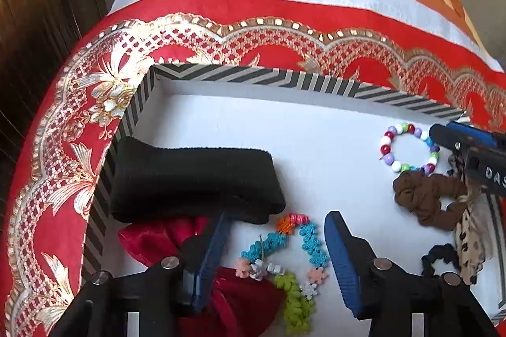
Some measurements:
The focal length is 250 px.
(1) Trimming the picture from its left side, which would disappear sooner: the red satin pouch or the black scrunchie @ column 437, row 256?
Solution: the red satin pouch
(2) Suppose this picture is shown in a mirrored, selfie-style preview. Does the brown scrunchie @ column 427, row 195 appear on the right or left side of the black padded roll?
Solution: left
(3) Suppose the black scrunchie @ column 437, row 256 leans over sideways onto the black padded roll. Which side of the black scrunchie @ column 437, row 256 should be propped, left or right, camera's view?
Solution: left
(4) In a pixel editor, which arrow, right or left, would you hold to drag a marker placed on the red satin pouch over to the brown scrunchie @ column 427, row 195?
Solution: right
(5) Reading the picture as a north-up map, is the brown scrunchie @ column 427, row 195 further north than the red satin pouch?
Solution: yes
